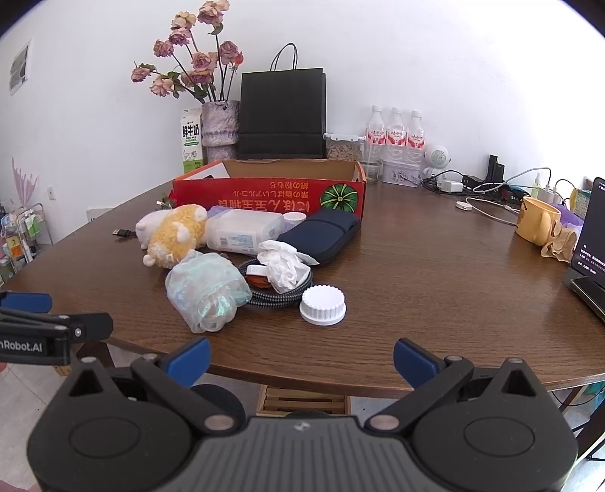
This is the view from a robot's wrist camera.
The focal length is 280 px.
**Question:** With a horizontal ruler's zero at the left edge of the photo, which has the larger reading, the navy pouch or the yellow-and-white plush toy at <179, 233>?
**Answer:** The navy pouch

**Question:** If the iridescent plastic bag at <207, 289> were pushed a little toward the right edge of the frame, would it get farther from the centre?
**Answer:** No

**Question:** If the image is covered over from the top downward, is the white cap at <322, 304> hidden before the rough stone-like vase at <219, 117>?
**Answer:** No

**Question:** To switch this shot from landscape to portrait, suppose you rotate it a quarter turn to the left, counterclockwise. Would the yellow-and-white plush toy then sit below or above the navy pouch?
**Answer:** Below

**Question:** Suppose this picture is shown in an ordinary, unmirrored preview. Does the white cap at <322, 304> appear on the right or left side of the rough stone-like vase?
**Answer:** Right

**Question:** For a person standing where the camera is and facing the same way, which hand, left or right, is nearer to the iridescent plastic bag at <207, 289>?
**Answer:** Left

